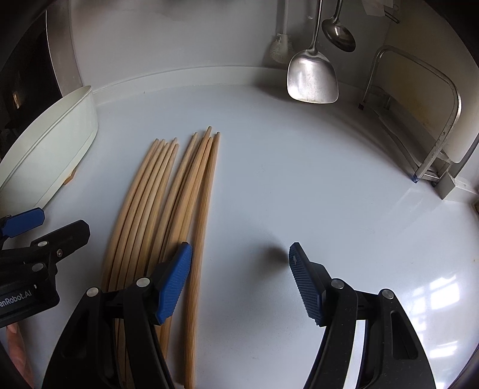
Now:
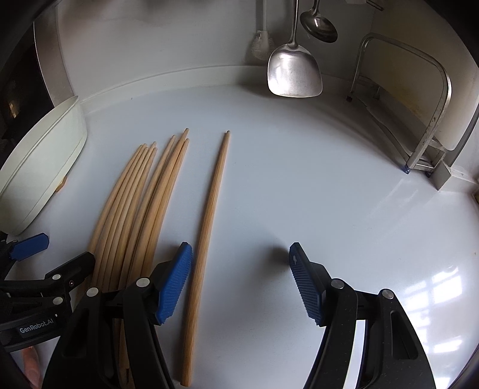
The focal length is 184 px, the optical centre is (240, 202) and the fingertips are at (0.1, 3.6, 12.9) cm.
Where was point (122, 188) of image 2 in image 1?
[142, 183]
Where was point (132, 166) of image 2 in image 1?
[152, 161]
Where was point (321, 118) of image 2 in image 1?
[336, 125]
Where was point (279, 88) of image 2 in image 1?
[298, 93]
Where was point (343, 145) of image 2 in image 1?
[358, 153]
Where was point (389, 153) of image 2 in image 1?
[399, 163]
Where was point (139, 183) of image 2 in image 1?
[162, 179]
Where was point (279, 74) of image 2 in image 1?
[298, 78]
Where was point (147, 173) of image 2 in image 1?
[170, 169]
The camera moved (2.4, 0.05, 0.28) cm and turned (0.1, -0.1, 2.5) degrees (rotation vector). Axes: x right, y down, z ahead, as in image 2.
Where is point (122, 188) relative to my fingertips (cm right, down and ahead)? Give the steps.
Same point in image 1: (142, 183)
Lens distortion: too large to triangulate
Estimated depth ≈ 15.3 cm
Right of the camera ≈ -11.5 cm
Down from the camera ≈ -1.4 cm
Offset = (right, down, depth) − fingertips = (-11.5, -1.4, 15.3) − (0.1, 3.6, 12.9) = (-11.6, -5.0, 2.4) cm
Between the fingers? no
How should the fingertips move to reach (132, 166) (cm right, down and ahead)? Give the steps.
Same point in image 1: (152, 161)
Lens distortion: too large to triangulate
Estimated depth ≈ 17.1 cm
Right of the camera ≈ -11.6 cm
Down from the camera ≈ -3.9 cm
Offset = (right, down, depth) − fingertips = (-11.6, -3.9, 17.1) − (0.1, 3.6, 12.9) = (-11.7, -7.5, 4.2) cm
Between the fingers? no
